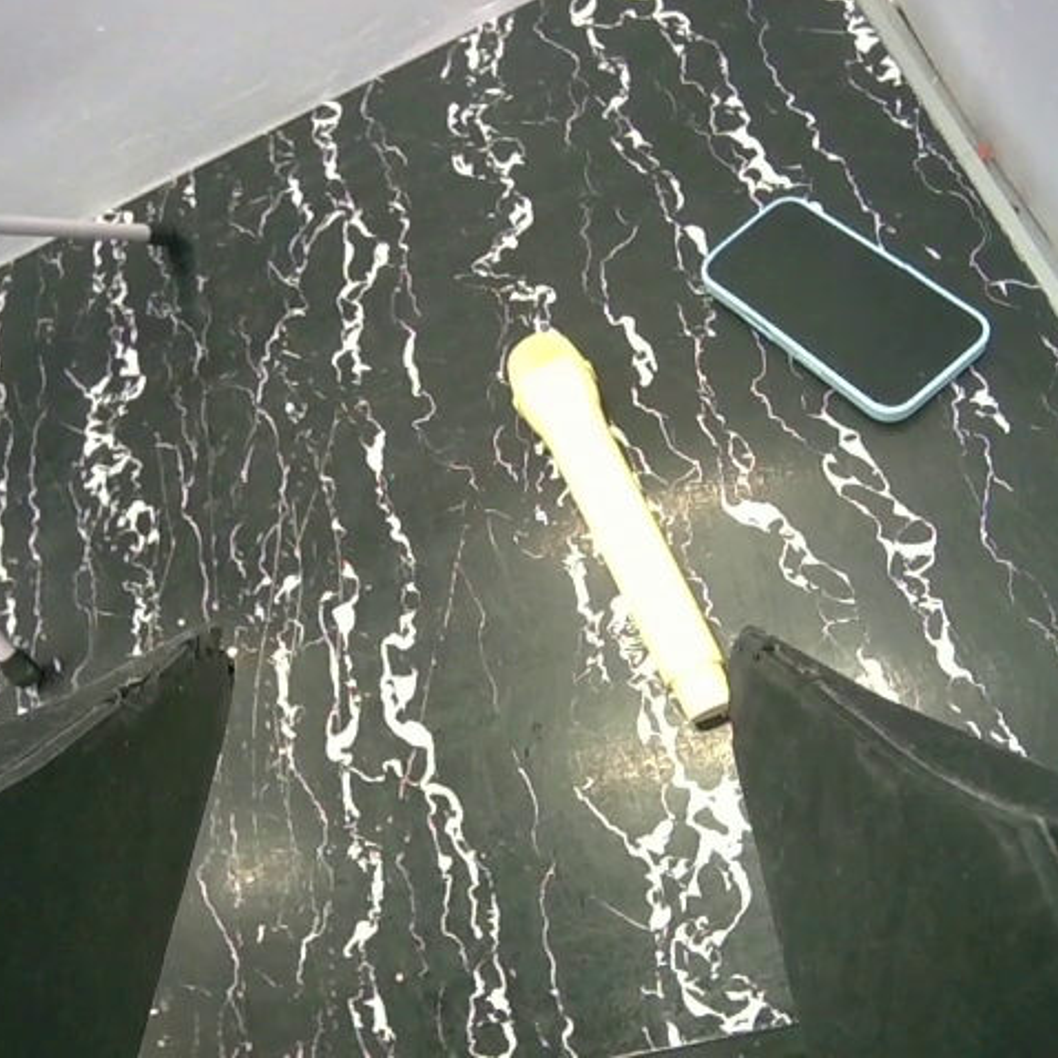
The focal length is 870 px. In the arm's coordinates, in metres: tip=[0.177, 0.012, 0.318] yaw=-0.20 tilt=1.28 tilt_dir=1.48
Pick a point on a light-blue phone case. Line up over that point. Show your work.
Light-blue phone case: pixel (808, 359)
Where the gripper would land: (703, 810)
Offset right in the picture ≈ 0.080 m
Offset up in the picture ≈ 0.230 m
Picture right, in the arm's axes = (cos(yaw), sin(yaw)) = (cos(-0.20), sin(-0.20)) = (0.980, -0.199)
Picture up, in the arm's axes = (-sin(yaw), cos(yaw)) = (0.199, 0.980)
Move = offset right · picture right + offset up · picture up = 0.080 · (0.980, -0.199) + 0.230 · (0.199, 0.980) = (0.124, 0.209) m
Target = tip + move = (0.177, 0.012) + (0.124, 0.209) = (0.301, 0.221) m
Distance to move = √(0.124² + 0.209²) = 0.243 m
Already lined up (within 0.02 m)? 0.243 ≥ 0.02, so no
